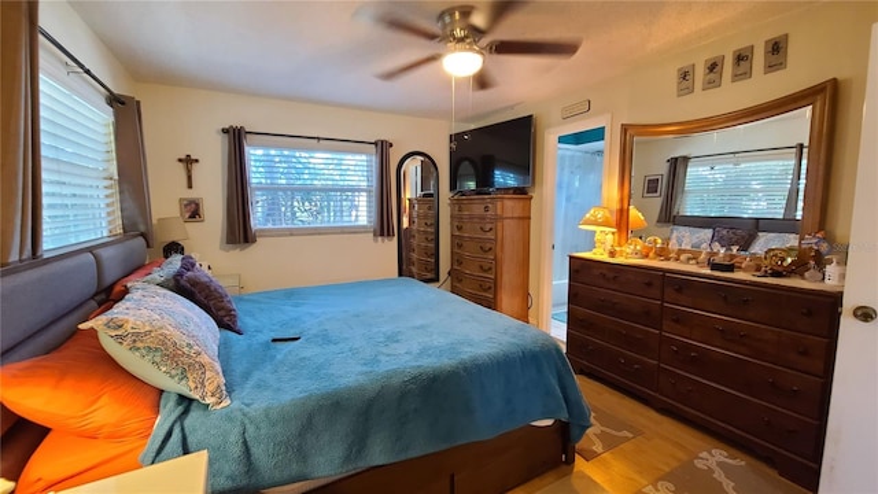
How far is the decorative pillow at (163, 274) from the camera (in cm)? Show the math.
Edge pixels: (180, 254), (169, 289)
Actual size: about 19.2 cm
Apparent size = sqrt((180 - 169)^2 + (289 - 254)^2) = 37 px
Focal length: about 370 px
Depth = focal length * actual size / apparent size = 370 * 19.2 / 37 = 192.0 cm
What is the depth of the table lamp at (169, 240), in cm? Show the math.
Edge pixels: (166, 216), (166, 258)
Actual size: about 35.6 cm
Apparent size = 258 - 216 = 42 px
Depth = focal length * actual size / apparent size = 370 * 35.6 / 42 = 313.6 cm
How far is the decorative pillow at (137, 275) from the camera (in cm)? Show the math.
Edge pixels: (110, 300), (159, 258)
Actual size: about 33.9 cm
Apparent size = sqrt((159 - 110)^2 + (300 - 258)^2) = 65 px
Depth = focal length * actual size / apparent size = 370 * 33.9 / 65 = 193.0 cm
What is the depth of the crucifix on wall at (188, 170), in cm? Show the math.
Edge pixels: (180, 157), (192, 188)
Actual size: about 30.5 cm
Apparent size = sqrt((192 - 180)^2 + (188 - 157)^2) = 33 px
Depth = focal length * actual size / apparent size = 370 * 30.5 / 33 = 342.0 cm
